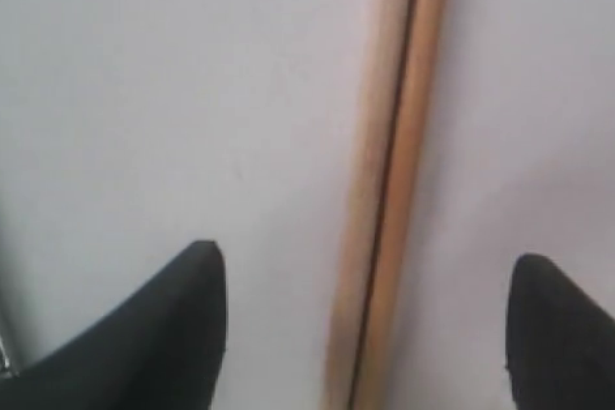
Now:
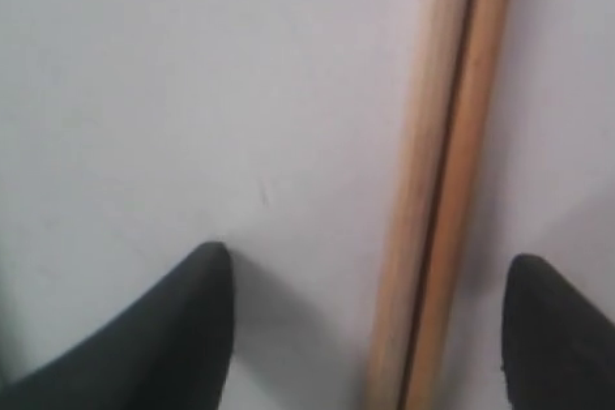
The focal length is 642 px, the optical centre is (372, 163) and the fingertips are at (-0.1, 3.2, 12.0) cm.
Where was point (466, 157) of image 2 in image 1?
[412, 139]
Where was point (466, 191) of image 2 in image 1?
[413, 168]
